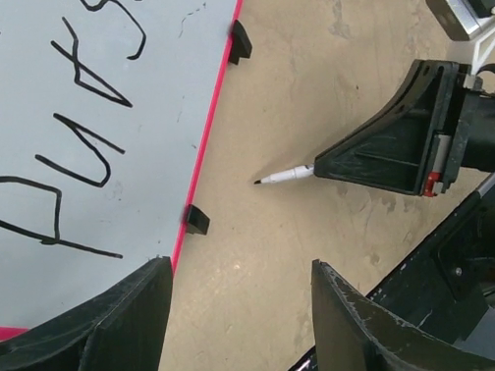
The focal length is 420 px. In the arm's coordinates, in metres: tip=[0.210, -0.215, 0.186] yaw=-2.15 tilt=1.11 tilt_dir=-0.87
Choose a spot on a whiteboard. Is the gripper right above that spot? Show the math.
Whiteboard: pixel (27, 68)
Going straight down, the gripper lands at: (121, 273)
Gap right in the picture: about -0.072 m
Gap up in the picture: about 0.089 m
Picture right, in the arm's axes = (cos(yaw), sin(yaw)) = (cos(-2.15), sin(-2.15)) = (-0.547, -0.837)
Picture up, in the arm's axes = (-sin(yaw), cos(yaw)) = (0.837, -0.547)
Move = gap right * picture right + gap up * picture up = -0.072 * (-0.547, -0.837) + 0.089 * (0.837, -0.547) = (0.114, 0.012) m
Goal = tip + move = (0.210, -0.215) + (0.114, 0.012) = (0.324, -0.203) m
Length of the move = sqrt(0.114^2 + 0.012^2) = 0.115 m
Lined up (within 0.02 m)? 0.115 >= 0.02, so no
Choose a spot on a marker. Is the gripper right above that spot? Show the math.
Marker: pixel (300, 172)
Going straight down, the gripper lands at: (121, 273)
Gap right in the picture: about 0.137 m
Gap up in the picture: about 0.087 m
Picture right, in the arm's axes = (cos(yaw), sin(yaw)) = (cos(-2.15), sin(-2.15)) = (-0.547, -0.837)
Picture up, in the arm's axes = (-sin(yaw), cos(yaw)) = (0.837, -0.547)
Move = gap right * picture right + gap up * picture up = 0.137 * (-0.547, -0.837) + 0.087 * (0.837, -0.547) = (-0.002, -0.162) m
Goal = tip + move = (0.210, -0.215) + (-0.002, -0.162) = (0.208, -0.377) m
Length of the move = sqrt((-0.002)^2 + (-0.162)^2) = 0.162 m
Lined up (within 0.02 m)? 0.162 >= 0.02, so no
